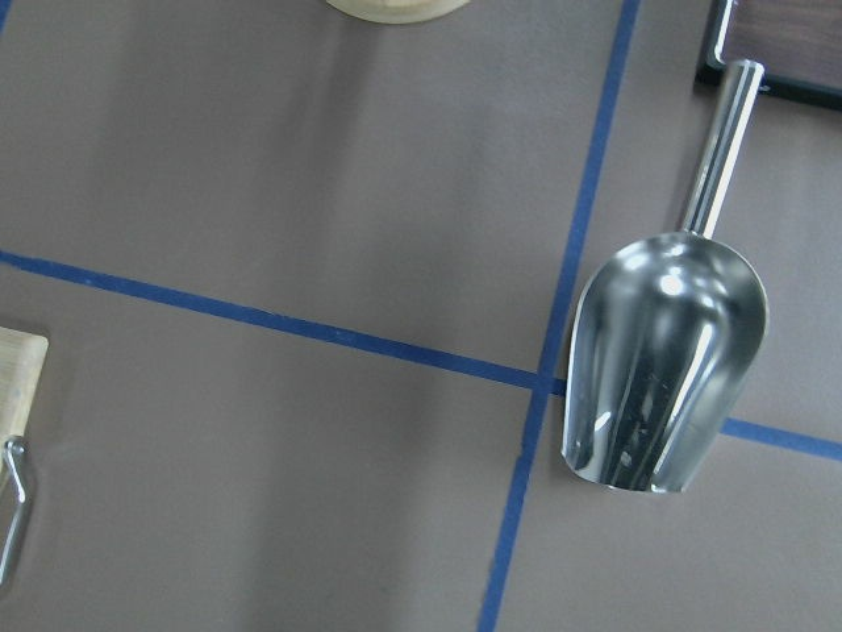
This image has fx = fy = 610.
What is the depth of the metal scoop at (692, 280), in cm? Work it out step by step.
Real span ≈ 8.1 cm
Opposite edges: (621, 250), (767, 313)
Apparent span = sqrt((767 - 621)^2 + (313 - 250)^2) = 159 px
Depth = focal length * real span / apparent span = 610 * 8.1 / 159 = 31.1 cm
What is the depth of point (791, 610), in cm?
34.6
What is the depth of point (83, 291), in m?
0.38
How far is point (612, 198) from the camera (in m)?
0.37
